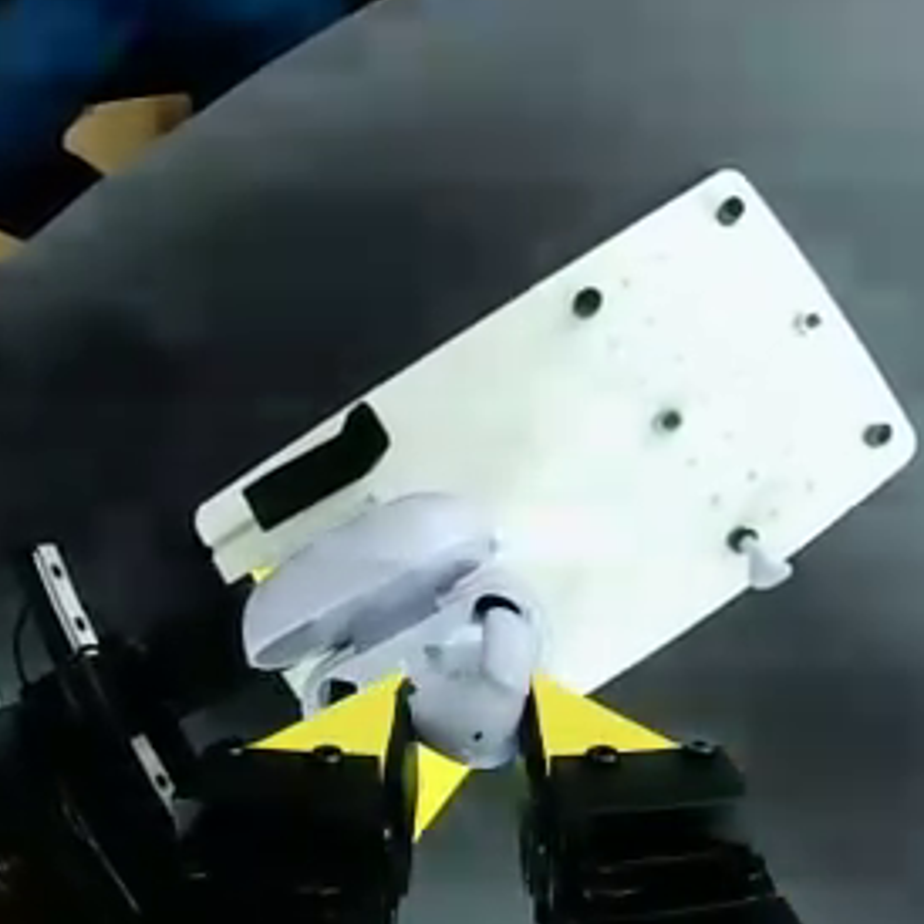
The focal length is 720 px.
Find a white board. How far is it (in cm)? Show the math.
Pixel: (541, 409)
Endpoints: (463, 331), (659, 646)
Apparent size = sqrt((659 - 463)**2 + (646 - 331)**2) = 371 px
Actual size ~ 15.9 cm
Distance = focal length * actual size / apparent size = 720 * 15.9 / 371 = 30.9 cm
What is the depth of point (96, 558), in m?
0.311
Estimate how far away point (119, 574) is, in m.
0.309
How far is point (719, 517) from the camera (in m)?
0.291
